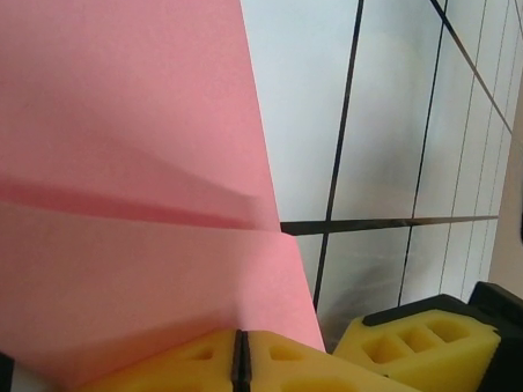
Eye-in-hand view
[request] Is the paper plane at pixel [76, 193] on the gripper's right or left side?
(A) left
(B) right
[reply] A
